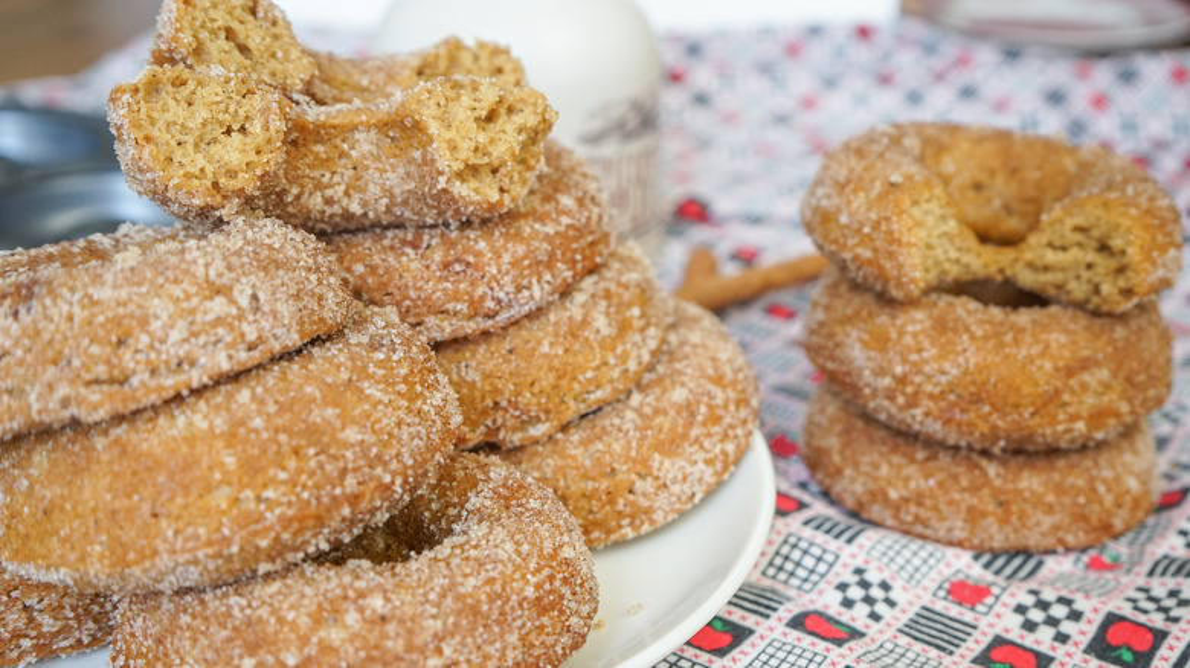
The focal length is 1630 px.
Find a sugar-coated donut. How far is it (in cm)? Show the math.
Position in the image: (328, 148)
Endpoints: (118, 142), (542, 157)
Span in the image = √((542 − 118)² + (157 − 142)²) = 424 px
True span ≈ 8.0 cm
Distance = focal length × true span ÷ span in the image = 1630 × 8.0 ÷ 424 = 30.8 cm
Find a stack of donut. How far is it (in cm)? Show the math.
Position in the image: (989, 334)
Endpoints: (961, 127), (1016, 548)
Span in the image = √((1016 − 961)² + (548 − 127)²) = 425 px
True span ≈ 9.3 cm
Distance = focal length × true span ÷ span in the image = 1630 × 9.3 ÷ 425 = 35.7 cm
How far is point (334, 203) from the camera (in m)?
0.32
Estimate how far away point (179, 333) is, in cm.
27.3
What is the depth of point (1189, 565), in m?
0.35
